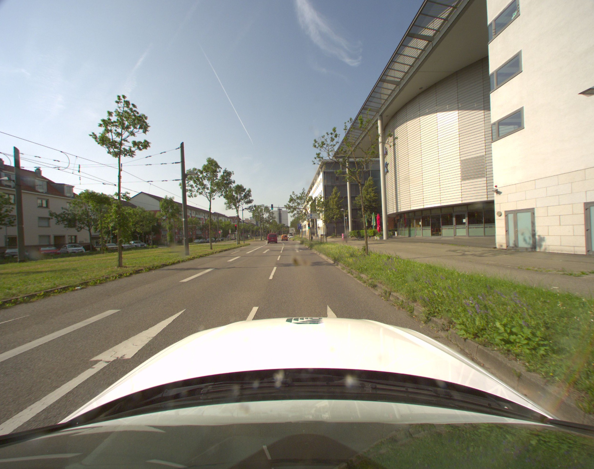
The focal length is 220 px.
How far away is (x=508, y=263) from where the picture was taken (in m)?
8.44

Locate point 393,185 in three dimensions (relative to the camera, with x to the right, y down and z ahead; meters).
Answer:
(12.36, -6.36, 29.89)

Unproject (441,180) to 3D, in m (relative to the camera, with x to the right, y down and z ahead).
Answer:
(14.33, -5.36, 22.75)

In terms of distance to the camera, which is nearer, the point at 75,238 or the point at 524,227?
the point at 524,227

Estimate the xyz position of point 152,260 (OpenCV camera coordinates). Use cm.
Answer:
(-946, 171, 1410)

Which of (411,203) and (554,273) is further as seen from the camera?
(411,203)

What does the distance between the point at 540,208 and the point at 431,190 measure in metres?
13.3

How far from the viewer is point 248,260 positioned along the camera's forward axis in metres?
14.1

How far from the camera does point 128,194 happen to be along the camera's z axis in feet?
35.3

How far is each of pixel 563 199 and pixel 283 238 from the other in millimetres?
52423

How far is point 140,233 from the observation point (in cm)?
5710

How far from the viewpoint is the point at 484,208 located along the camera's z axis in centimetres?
2126

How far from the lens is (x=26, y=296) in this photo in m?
5.62

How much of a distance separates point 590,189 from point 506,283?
29.1 feet

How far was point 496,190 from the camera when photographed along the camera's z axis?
42.4 feet

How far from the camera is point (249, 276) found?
8451mm

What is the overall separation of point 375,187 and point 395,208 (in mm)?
29280

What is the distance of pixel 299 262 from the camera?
12604mm

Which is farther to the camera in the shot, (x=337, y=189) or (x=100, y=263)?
(x=337, y=189)

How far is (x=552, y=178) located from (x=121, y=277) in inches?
760

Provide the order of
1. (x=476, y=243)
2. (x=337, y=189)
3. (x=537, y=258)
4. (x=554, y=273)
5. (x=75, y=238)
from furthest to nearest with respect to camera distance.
1. (x=337, y=189)
2. (x=75, y=238)
3. (x=476, y=243)
4. (x=537, y=258)
5. (x=554, y=273)

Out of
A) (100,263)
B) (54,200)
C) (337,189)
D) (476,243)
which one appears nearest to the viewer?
(100,263)

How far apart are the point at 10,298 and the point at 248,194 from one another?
32.1 m
